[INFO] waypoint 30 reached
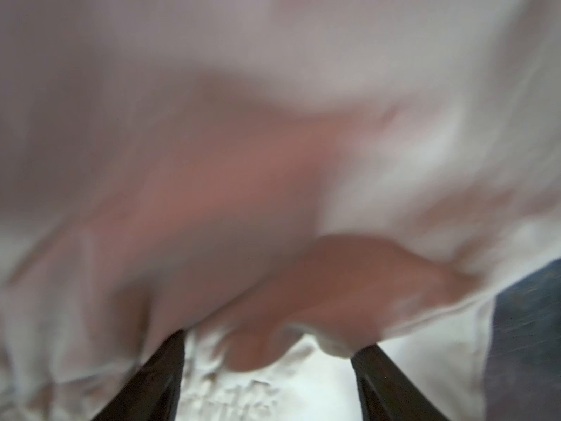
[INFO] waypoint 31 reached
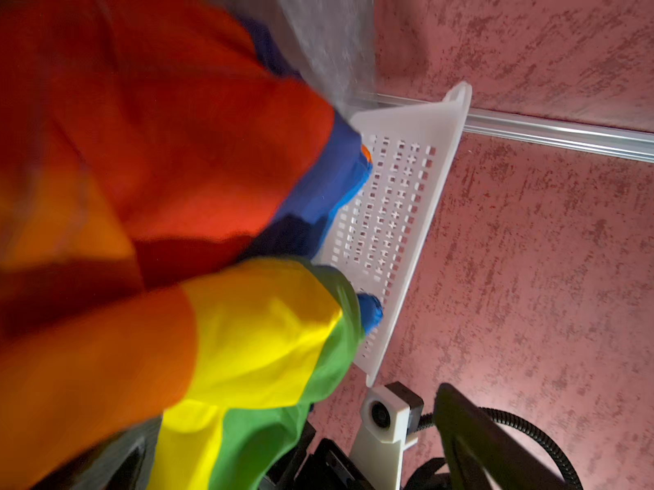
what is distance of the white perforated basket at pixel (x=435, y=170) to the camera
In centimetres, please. 25.4 cm
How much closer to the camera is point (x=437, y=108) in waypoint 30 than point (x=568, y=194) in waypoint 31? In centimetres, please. 45.2 cm
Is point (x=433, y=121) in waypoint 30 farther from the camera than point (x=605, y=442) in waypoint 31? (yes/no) no
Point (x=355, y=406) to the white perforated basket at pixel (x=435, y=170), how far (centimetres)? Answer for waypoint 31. 59.2 cm
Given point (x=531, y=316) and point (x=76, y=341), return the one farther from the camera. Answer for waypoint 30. point (x=531, y=316)
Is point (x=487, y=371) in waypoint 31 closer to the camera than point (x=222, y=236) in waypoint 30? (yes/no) no
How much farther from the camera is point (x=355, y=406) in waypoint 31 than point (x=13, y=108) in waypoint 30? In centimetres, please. 58.7 cm
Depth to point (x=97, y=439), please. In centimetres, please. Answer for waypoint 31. 6.1 cm
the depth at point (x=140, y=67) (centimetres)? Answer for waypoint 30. 9.0 cm
